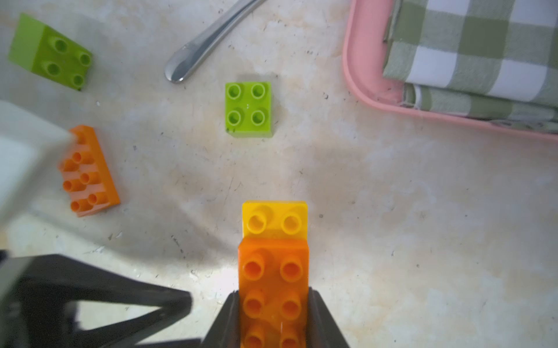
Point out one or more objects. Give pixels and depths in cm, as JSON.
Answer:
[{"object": "loose orange brick", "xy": [87, 175], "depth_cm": 15.3}, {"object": "spoon", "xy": [208, 39], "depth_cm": 15.0}, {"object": "pink tray", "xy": [362, 75], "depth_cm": 14.2}, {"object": "lime green brick", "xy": [249, 108], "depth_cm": 13.3}, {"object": "long orange brick", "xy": [273, 271], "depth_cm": 8.4}, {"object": "checked cloth", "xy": [468, 45], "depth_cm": 12.1}]

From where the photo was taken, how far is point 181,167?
6.28 inches

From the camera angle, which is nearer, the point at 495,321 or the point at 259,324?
the point at 259,324

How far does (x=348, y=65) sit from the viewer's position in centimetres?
14.3

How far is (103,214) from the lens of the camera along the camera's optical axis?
16.8 centimetres

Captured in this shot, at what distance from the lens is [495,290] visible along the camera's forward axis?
144 mm

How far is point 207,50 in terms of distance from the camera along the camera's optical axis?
15.1 centimetres

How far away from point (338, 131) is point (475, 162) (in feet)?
0.32

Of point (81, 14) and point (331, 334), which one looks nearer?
point (331, 334)

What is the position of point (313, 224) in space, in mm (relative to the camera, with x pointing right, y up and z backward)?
(30, -30, -152)

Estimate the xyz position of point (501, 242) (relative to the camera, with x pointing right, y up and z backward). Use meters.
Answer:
(0.165, -0.040, -0.141)

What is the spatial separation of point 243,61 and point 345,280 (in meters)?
0.18

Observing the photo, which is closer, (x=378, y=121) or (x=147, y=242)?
(x=378, y=121)

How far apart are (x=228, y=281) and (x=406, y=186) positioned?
155 millimetres

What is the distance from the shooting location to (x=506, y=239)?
141 mm

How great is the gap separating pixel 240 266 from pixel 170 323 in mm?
82

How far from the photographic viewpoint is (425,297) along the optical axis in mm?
148
